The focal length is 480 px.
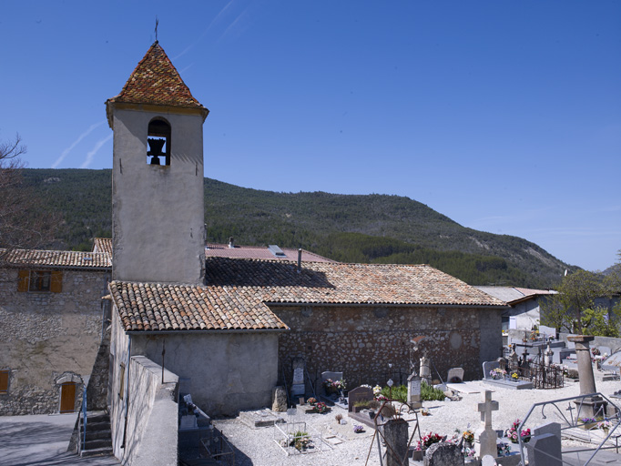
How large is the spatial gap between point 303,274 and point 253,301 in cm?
383

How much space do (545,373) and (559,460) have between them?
37.7 feet

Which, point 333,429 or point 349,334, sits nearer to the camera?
point 333,429

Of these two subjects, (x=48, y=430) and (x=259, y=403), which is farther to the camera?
(x=48, y=430)

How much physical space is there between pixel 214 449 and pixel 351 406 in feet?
15.0

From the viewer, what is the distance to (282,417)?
1277cm

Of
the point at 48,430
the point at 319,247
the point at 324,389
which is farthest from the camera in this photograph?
the point at 319,247

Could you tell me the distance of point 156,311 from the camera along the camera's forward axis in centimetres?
1312

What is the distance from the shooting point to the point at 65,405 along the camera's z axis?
68.4ft

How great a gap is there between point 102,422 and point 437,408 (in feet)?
31.7

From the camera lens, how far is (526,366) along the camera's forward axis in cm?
1869

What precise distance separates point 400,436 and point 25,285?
18.3 meters

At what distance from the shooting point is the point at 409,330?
17.4 m

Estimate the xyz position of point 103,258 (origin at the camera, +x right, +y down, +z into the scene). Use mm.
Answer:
(-9436, 1141, 22000)

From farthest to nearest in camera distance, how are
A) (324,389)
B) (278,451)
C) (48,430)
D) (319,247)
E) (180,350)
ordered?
(319,247), (48,430), (324,389), (180,350), (278,451)

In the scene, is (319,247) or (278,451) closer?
(278,451)

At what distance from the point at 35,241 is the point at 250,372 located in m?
7.82

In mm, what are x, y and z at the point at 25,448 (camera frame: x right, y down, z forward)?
(-8699, 6583, 14766)

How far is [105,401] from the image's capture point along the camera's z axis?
15.0 meters

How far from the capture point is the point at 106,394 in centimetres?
1512

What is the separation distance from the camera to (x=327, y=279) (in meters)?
18.1

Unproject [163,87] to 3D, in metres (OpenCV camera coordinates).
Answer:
(-4.79, -4.73, 15.73)

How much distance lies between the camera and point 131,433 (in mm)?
9148
